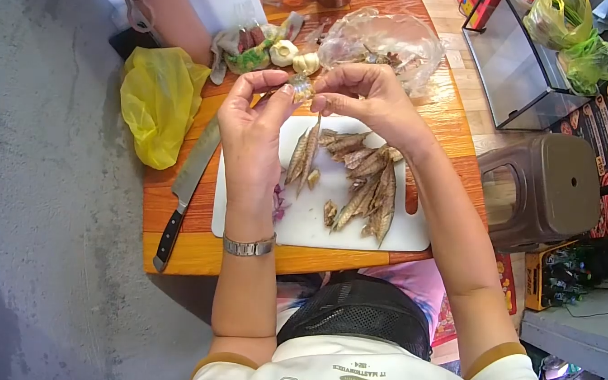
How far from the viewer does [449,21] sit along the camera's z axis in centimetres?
118.7

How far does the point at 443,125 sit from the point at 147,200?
51.2cm

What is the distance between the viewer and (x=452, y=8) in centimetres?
118.2

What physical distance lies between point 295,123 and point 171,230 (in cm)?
26.3

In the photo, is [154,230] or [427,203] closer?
[427,203]

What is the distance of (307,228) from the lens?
1.306 feet

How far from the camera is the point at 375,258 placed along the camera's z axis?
37.8cm

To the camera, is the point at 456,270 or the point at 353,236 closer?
the point at 456,270

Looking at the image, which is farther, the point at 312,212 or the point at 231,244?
the point at 312,212

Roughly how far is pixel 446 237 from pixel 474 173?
0.132 meters

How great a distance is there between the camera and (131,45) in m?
0.350

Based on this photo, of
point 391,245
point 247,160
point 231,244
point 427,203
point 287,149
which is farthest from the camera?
point 287,149

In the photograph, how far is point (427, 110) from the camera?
1.312 ft

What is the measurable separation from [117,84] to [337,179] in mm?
402

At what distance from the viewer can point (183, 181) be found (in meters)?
0.432

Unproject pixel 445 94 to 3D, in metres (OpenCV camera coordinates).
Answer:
(0.236, -0.156, 0.400)

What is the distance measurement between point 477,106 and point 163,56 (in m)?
1.287

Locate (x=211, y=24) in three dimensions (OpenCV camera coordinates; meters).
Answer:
(-0.171, -0.294, 0.419)

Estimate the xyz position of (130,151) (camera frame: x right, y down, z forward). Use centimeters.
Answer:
(-30.9, -6.2, 42.1)

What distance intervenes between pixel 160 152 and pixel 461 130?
1.613 feet

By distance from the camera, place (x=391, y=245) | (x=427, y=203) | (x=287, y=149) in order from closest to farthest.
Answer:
(x=427, y=203) → (x=391, y=245) → (x=287, y=149)

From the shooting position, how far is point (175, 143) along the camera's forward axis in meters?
0.422

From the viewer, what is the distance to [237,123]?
26.3 centimetres
